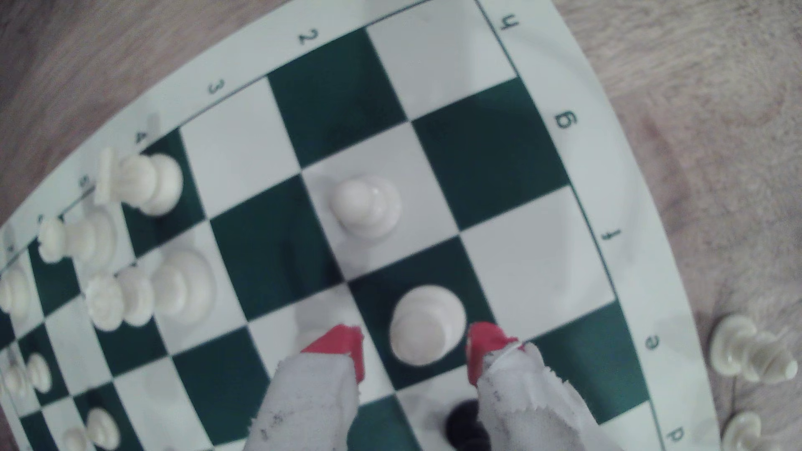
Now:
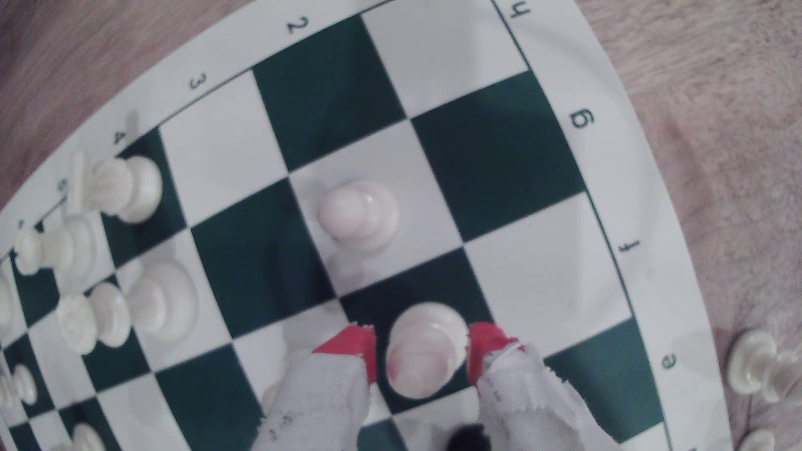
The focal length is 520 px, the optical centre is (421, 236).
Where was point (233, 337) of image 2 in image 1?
[248, 320]
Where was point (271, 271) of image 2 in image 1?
[284, 258]
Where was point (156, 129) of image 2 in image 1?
[176, 130]
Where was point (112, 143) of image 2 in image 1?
[133, 143]
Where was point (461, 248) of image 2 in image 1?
[458, 236]
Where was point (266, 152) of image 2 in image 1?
[280, 150]
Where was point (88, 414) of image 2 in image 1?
[103, 399]
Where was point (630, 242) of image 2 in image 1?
[611, 231]
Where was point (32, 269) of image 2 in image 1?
[56, 258]
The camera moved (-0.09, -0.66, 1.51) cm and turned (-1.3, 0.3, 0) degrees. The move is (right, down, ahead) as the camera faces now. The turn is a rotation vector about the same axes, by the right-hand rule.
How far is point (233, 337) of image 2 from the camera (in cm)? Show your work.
In image 1: (248, 320)
Lens distortion: too large to triangulate
Depth ≈ 14.5 cm
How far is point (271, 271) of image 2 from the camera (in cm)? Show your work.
In image 1: (284, 258)
Lens distortion: small
Corrected for the turn = (284, 258) rotated by (1.3, -0.3, 0) degrees = (281, 246)
Disparity in y = 246 − 271 = -25 px
Pixels from centre = 246 − 236 = 10 px
Depth = (focal length × move down − pixels from centre × move ahead) ÷ disparity = (520 × (-0.66) − 10 × 1.51) ÷ (-25) = (-343.2 − 15.1) ÷ (-25) = -358.3 ÷ (-25) = 14.3 cm
